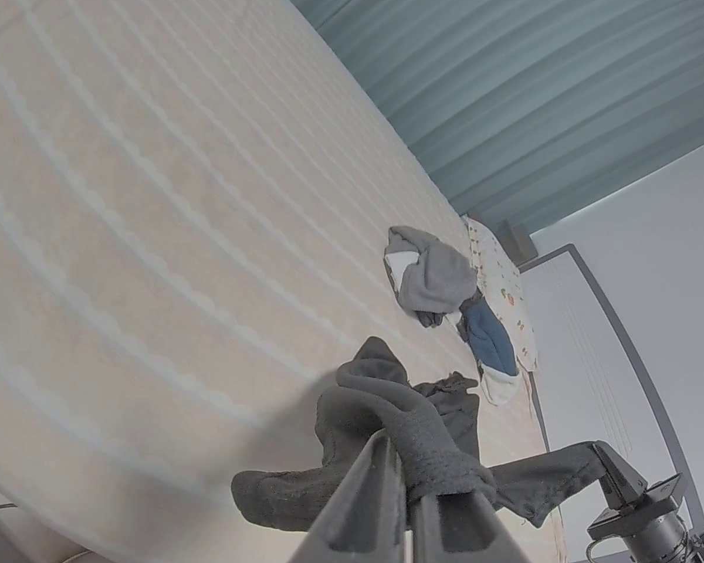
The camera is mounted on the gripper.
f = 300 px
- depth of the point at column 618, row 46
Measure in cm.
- about 90 cm
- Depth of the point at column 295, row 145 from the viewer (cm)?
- about 54 cm
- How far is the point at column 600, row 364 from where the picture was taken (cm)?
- about 89 cm
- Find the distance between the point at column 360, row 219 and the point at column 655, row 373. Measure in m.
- about 1.12 m
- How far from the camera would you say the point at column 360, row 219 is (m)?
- about 0.61 m
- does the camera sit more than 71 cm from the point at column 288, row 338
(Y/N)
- N
